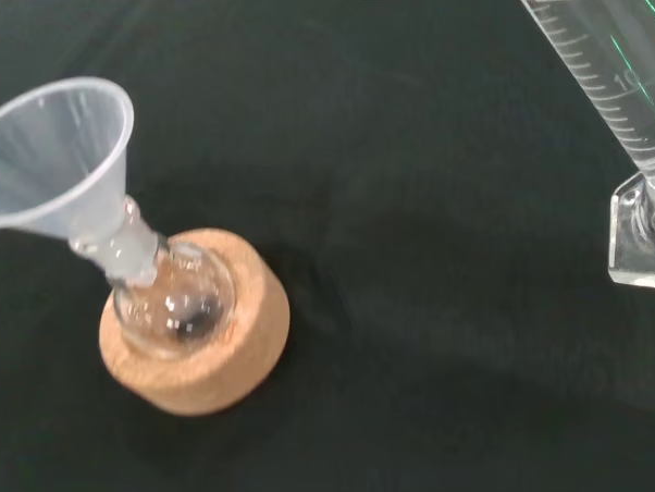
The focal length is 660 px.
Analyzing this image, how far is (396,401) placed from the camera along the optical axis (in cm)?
26.7

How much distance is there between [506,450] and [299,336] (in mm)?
100

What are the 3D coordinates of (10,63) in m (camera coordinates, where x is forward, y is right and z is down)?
(0.508, -0.239, -0.138)

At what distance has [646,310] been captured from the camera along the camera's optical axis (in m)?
0.254

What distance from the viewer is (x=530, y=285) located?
0.276 meters

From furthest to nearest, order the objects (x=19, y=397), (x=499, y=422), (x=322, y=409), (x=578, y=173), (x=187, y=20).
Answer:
(x=187, y=20) > (x=19, y=397) > (x=578, y=173) > (x=322, y=409) > (x=499, y=422)

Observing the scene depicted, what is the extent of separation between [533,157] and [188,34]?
26.1 centimetres

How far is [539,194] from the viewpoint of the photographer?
0.975 feet

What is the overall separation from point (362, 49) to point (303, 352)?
0.191m

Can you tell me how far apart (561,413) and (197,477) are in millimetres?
148

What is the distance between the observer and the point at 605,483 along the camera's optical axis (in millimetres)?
228

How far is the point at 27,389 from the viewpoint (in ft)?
1.087

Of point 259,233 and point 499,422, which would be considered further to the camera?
point 259,233

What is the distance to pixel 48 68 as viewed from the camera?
486mm

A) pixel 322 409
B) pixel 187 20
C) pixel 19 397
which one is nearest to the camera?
pixel 322 409

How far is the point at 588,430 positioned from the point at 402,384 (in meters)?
0.071

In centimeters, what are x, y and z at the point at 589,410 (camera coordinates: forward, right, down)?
(24.2, 9.5, 6.0)

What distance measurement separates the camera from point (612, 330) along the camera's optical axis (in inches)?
10.01

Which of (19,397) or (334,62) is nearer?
(19,397)

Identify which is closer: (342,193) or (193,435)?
(193,435)

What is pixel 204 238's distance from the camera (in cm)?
29.0

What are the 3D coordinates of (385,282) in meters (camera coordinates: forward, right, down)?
(0.299, 0.026, 0.016)

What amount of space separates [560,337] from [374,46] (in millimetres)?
209
